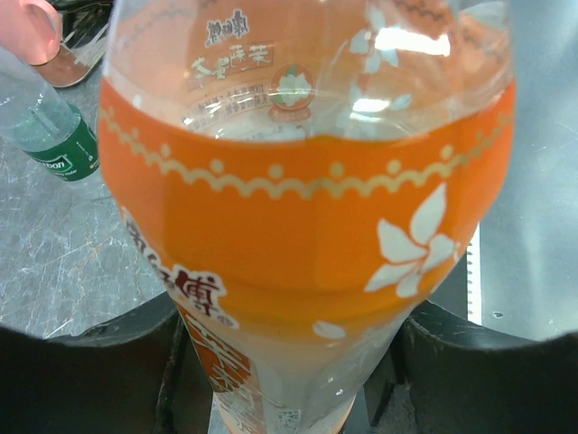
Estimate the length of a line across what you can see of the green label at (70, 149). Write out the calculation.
Real size ≈ 6.0 cm
Edges: (50, 172), (91, 129)
Size in pixels = √((91 − 50)² + (172 − 129)²) = 59 px
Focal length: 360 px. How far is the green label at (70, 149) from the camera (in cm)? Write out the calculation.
Depth = focal length × real size ÷ size in pixels = 360 × 6.0 ÷ 59 = 36.6 cm
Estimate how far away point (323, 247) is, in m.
0.056
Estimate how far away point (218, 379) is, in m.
0.093
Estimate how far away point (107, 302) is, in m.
0.384
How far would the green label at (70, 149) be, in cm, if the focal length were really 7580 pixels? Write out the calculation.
Depth = focal length × real size ÷ size in pixels = 7580 × 6.0 ÷ 59 = 770.8 cm
